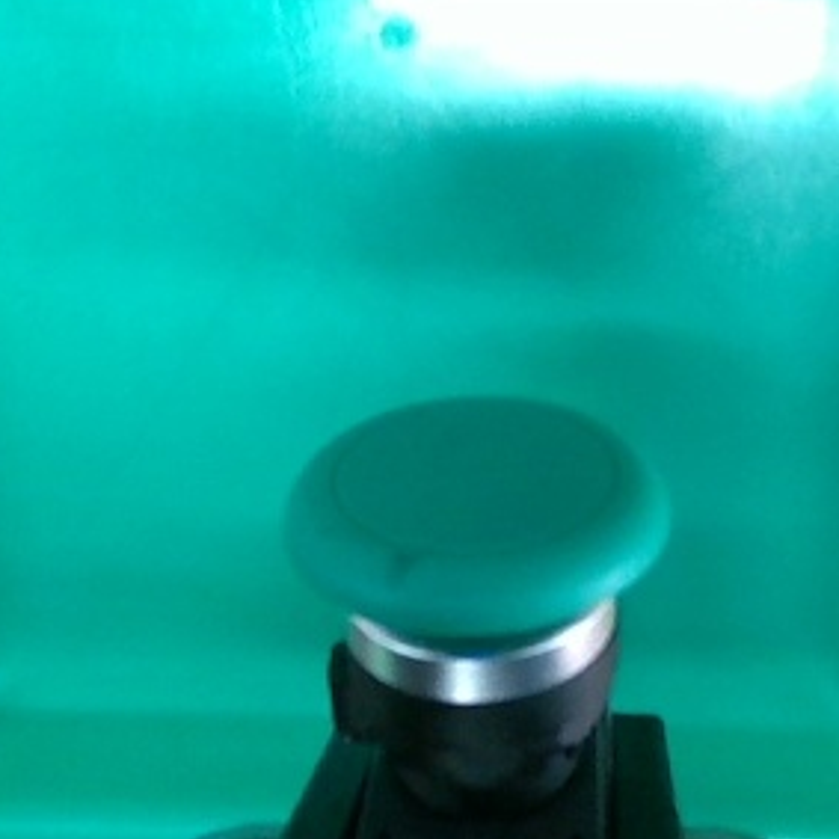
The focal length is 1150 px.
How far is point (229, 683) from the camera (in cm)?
25.7
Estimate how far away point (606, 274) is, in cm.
23.4
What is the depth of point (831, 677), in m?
0.25
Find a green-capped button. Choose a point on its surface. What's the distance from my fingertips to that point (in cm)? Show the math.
Where the fingertips would meet: at (507, 787), depth ≈ 16.4 cm
Green-capped button: at (461, 520), depth ≈ 11.6 cm
Ahead = object depth - fingertip depth = 11.6 - 16.4 = -4.8 cm
Right of the fingertips ≈ -0.2 cm
Down from the fingertips ≈ -4.5 cm
Distance = √(ahead² + right² + down²) = √((-4.8)² + (-0.2)² + (-4.5)²) = 6.6 cm
